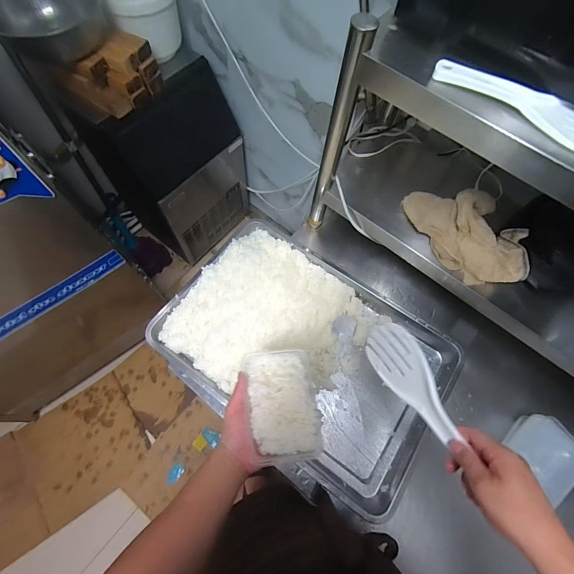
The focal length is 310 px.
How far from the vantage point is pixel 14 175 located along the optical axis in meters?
0.56

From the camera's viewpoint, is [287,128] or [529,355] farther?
[287,128]

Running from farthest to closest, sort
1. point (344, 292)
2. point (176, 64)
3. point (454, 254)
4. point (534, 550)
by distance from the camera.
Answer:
point (176, 64) > point (344, 292) > point (454, 254) > point (534, 550)

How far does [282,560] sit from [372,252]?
2.086 feet

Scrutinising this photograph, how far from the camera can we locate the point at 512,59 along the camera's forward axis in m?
0.45

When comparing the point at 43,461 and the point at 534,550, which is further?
the point at 43,461

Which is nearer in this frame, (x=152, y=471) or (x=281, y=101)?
(x=281, y=101)

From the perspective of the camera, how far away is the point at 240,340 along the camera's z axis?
650mm

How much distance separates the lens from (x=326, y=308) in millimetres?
704

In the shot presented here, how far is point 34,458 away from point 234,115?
1639 mm

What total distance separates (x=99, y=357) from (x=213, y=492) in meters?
1.21

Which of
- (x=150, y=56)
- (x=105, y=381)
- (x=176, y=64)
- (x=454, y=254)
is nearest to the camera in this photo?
(x=454, y=254)

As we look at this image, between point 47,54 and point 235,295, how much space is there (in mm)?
934

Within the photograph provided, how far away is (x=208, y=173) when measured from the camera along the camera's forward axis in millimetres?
1326

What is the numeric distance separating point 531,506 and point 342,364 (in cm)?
38.5

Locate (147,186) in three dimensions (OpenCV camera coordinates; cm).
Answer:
(-52.6, -37.9, 117.6)

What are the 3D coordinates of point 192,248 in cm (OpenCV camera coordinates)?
(-47.0, -19.0, 154.2)

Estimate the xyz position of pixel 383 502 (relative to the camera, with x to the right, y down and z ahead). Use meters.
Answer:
(0.177, 0.395, 0.572)

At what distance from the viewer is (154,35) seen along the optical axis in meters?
1.03

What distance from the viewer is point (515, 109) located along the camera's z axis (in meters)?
0.41

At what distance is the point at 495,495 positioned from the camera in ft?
1.08

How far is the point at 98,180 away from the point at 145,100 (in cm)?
61.7

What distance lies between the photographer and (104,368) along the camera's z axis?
1.39 metres
